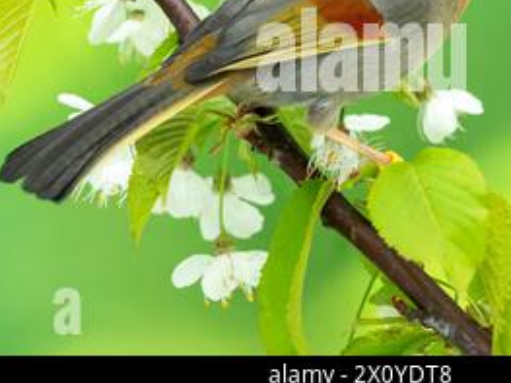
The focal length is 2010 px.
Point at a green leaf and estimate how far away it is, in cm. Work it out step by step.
Position in the image: (288, 271)
Endpoints: (274, 352), (306, 183)
Size in pixels = √((306 - 274)² + (352 - 183)²) = 172 px
True size ≈ 3.9 cm
Distance = focal length × true size / size in pixels = 2010 × 3.9 / 172 = 45.6 cm
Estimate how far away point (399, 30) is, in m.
0.557
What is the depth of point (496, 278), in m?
0.442
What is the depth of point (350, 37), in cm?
53.4
